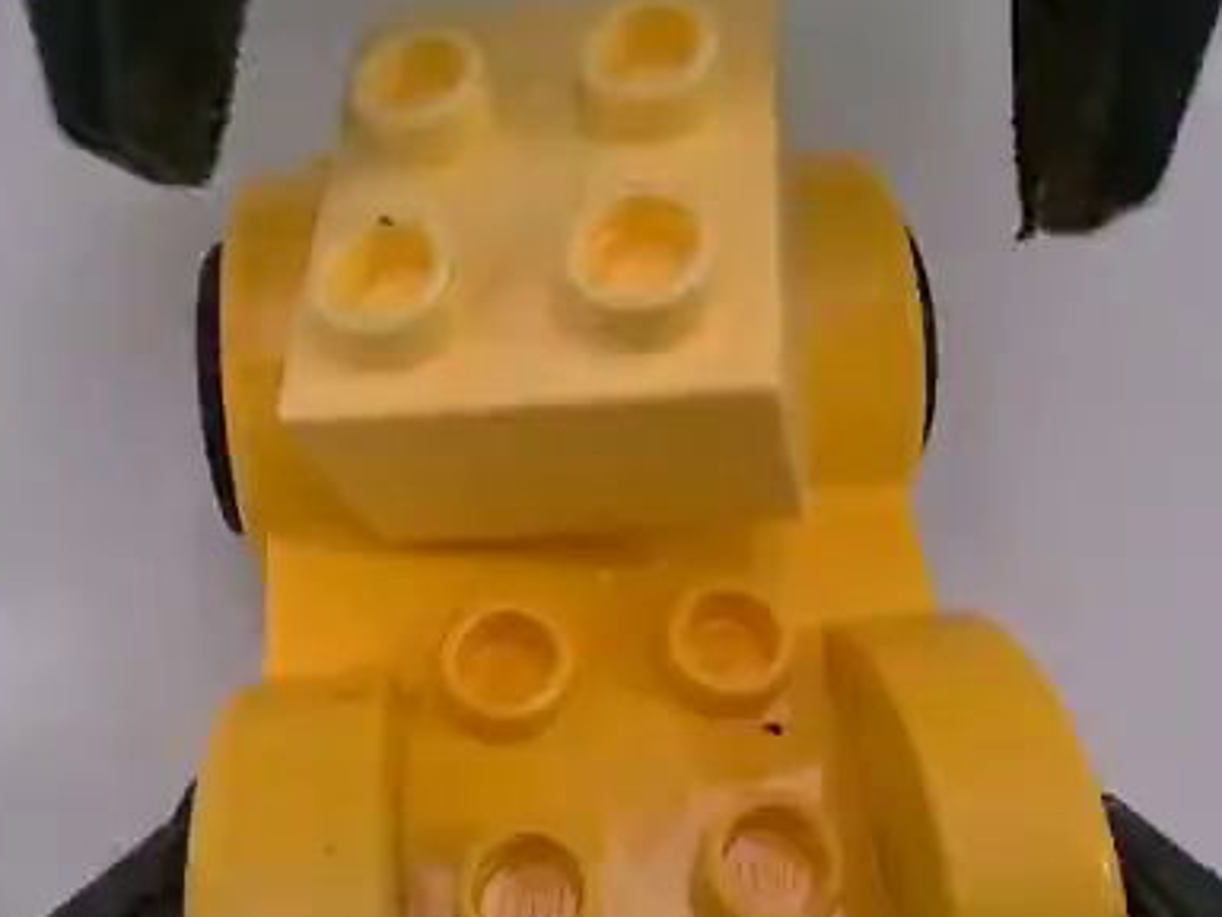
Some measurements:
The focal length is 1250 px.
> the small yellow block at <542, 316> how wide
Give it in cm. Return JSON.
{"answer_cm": 3.0}
